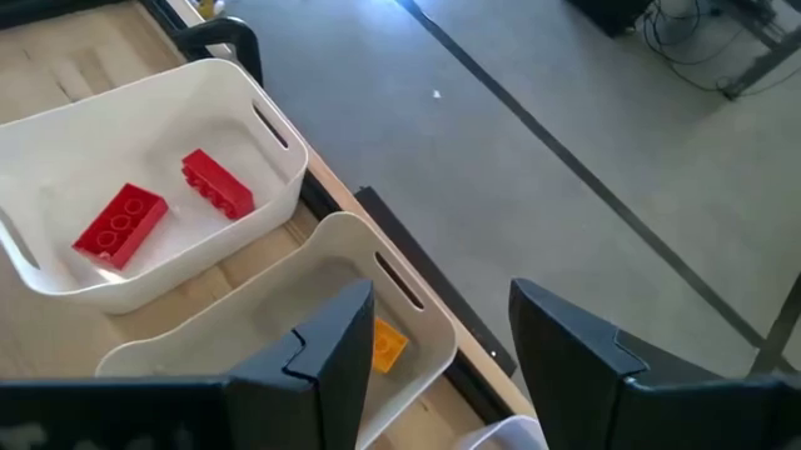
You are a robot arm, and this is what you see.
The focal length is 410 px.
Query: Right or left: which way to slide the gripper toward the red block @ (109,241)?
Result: Left, no doubt.
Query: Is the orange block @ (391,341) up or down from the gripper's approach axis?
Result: You'd move down.
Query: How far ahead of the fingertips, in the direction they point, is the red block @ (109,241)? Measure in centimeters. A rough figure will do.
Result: Estimated 19 cm.
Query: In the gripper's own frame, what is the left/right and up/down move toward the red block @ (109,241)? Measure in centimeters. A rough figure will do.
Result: Move the gripper 24 cm left and 7 cm down.
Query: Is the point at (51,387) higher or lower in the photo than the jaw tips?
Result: In the photo, the point at (51,387) appears lower than the jaw tips.
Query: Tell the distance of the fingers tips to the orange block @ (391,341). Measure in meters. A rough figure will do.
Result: About 0.24 m.
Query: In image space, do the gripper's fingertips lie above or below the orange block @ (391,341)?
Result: The gripper's fingertips appear above the orange block @ (391,341) in the image.
